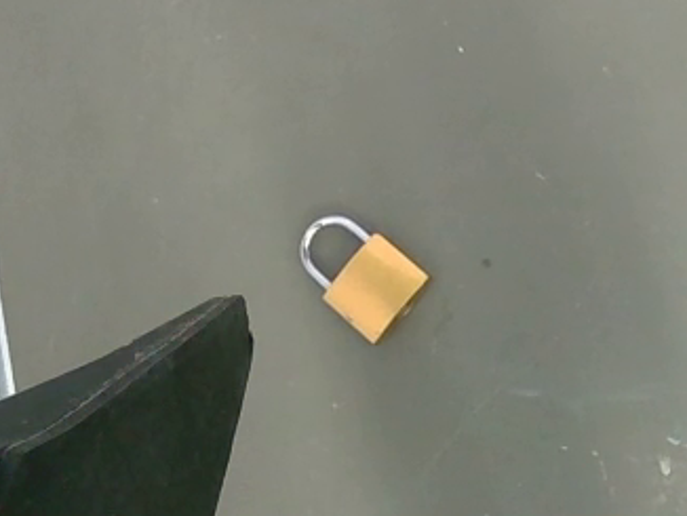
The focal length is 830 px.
Give me the depth of pixel x=582, y=399.
Answer: 32.8cm
the depth at pixel x=270, y=464?
Answer: 36.9cm
Checking: how far is pixel x=675, y=203 from my camera right now?
Answer: 32.3cm
I need to know: is pixel x=144, y=460 over 4.9cm from the camera? Reply YES or NO.
Answer: YES
how far between pixel x=675, y=203 and pixel x=270, y=464
Answer: 20.5cm
What's the spatial distance between pixel x=582, y=399 and pixel x=586, y=26?
Answer: 16.0cm
distance from camera to pixel x=584, y=9?
Answer: 34.4cm
How far does pixel x=586, y=26 lie from the point of view of this shot?
Answer: 34.3cm
